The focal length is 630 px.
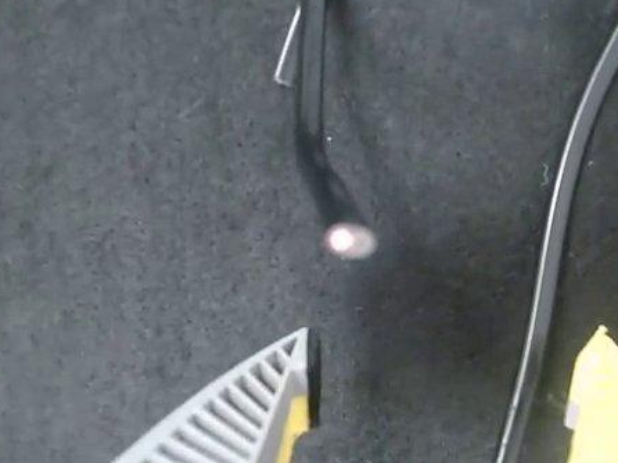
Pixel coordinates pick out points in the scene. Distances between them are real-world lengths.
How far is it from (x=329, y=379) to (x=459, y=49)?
0.255ft

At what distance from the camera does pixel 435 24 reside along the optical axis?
13.4 cm

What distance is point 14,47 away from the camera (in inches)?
5.77

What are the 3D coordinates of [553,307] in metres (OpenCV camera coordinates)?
(0.053, 0.016, 0.135)

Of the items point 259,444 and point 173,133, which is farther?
point 173,133

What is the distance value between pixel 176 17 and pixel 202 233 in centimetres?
4.7

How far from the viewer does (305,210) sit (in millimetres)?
141

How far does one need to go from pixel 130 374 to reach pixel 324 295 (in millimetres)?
49

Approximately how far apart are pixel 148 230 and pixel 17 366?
0.046m

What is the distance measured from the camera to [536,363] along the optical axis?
0.136m

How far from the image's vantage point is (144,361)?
0.148 metres

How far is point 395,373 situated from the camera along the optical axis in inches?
5.53

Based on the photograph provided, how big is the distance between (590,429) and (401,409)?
5.1 centimetres

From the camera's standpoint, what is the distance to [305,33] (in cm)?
13.7

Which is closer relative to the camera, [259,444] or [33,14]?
[259,444]

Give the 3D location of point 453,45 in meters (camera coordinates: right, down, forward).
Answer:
(0.031, -0.039, 0.134)

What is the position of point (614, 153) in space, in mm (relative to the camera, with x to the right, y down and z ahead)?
(65, -17, 131)

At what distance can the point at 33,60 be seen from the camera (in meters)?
0.146

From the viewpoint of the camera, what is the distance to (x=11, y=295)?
5.97 inches

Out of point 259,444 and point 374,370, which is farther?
point 374,370

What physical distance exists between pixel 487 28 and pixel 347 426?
0.303 ft
